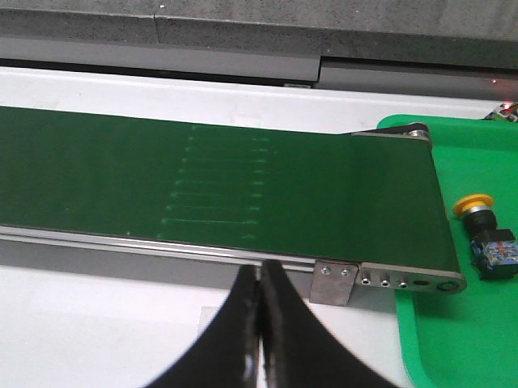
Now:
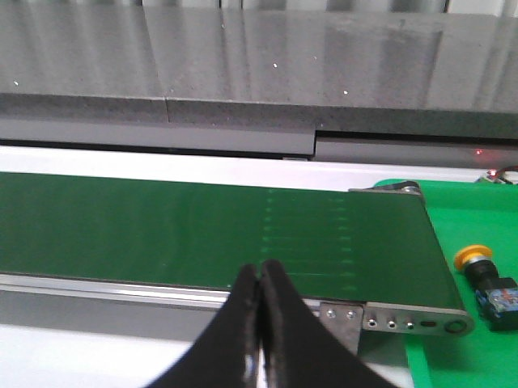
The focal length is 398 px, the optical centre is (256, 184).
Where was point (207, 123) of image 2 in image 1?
[201, 45]
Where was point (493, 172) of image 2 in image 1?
[507, 106]
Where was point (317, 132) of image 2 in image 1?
[323, 57]
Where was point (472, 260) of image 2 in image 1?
[472, 210]
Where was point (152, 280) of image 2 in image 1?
[146, 235]
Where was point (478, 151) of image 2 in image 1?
[495, 81]
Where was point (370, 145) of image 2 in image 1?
[379, 73]
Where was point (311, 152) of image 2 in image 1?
[315, 78]
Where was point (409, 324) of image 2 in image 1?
[403, 283]
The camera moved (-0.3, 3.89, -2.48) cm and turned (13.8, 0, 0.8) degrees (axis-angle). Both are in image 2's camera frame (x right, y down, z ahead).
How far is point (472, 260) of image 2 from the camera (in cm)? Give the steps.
Match in image 1: (472, 210)
Lens distortion: small
Without the rotation = (472, 210) rotated by (-13.8, 0, -0.8) degrees = (483, 307)
Parallax in y = 307 - 260 = 47 px
Pixels from centre = 307 - 184 = 123 px
Depth = (focal length × move down - pixels from centre × move ahead) / parallax = (398 × 3.89 - 123 × (-2.48)) / 47 = (1548.22 - (-305.04)) / 47 = 1853.26 / 47 = 39.4 cm
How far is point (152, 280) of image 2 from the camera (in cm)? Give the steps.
Match in image 1: (146, 235)
Lens distortion: small
Without the rotation = (146, 235) rotated by (-13.8, 0, -0.8) degrees = (140, 339)
Parallax in y = 339 - 280 = 59 px
Pixels from centre = 339 - 184 = 155 px
Depth = (focal length × move down - pixels from centre × move ahead) / parallax = (398 × 3.89 - 155 × (-2.48)) / 59 = (1548.22 - (-384.4)) / 59 = 1932.62 / 59 = 32.8 cm
